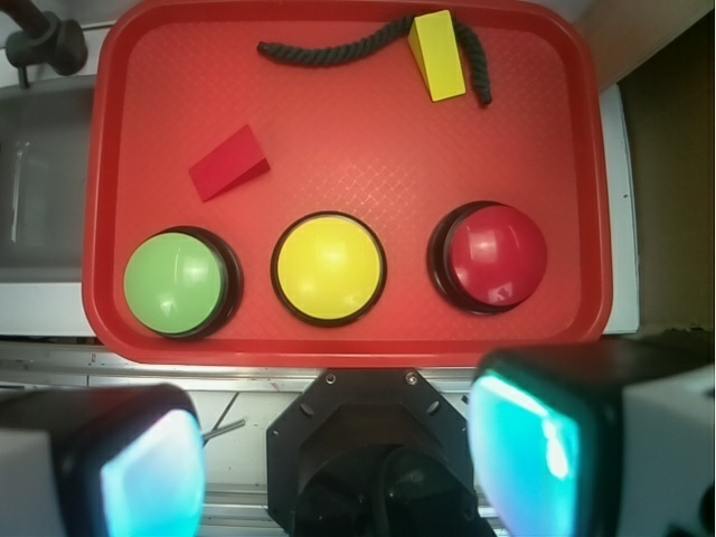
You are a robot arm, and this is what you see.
depth at the green button located at (x=176, y=283):
25.7 cm.
measured depth of the tray located at (x=112, y=167):
29.1 cm.
range the red wedge located at (x=228, y=165) to the tray located at (x=112, y=167):
10.0 cm.
which farther the yellow button located at (x=328, y=270) vs the spot at pixel (x=44, y=145):
The spot at pixel (x=44, y=145).
the red button located at (x=489, y=255) depth value:
25.7 cm.
depth at the red wedge located at (x=228, y=165):
28.3 cm.
